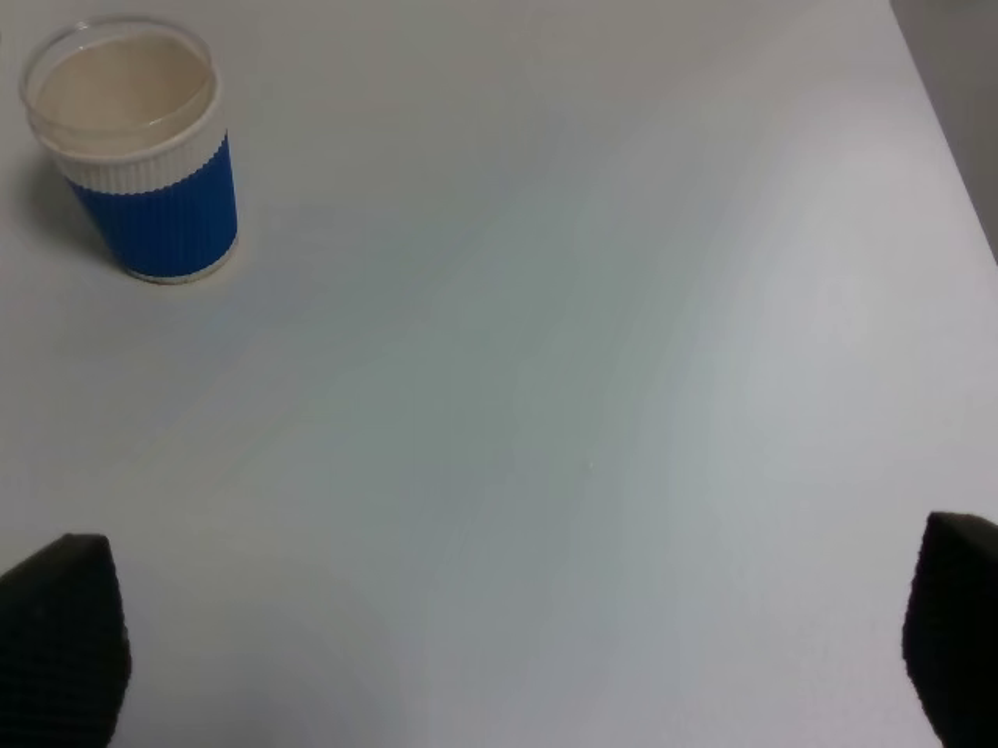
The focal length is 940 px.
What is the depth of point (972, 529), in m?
0.12
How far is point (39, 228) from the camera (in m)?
0.45
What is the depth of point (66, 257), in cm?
44.1
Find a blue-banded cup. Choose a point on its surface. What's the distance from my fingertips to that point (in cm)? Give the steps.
Where the fingertips would meet: at (532, 621), depth ≈ 12.0 cm
Blue-banded cup: at (142, 148), depth ≈ 36.3 cm
Forward = object depth - fingertip depth = 36.3 - 12.0 = 24.3 cm
Right of the fingertips ≈ -14.0 cm
Down from the fingertips ≈ -11.9 cm
Distance = √(forward² + right² + down²) = √(24.3² + (-14.0)² + (-11.9)²) = 30.5 cm
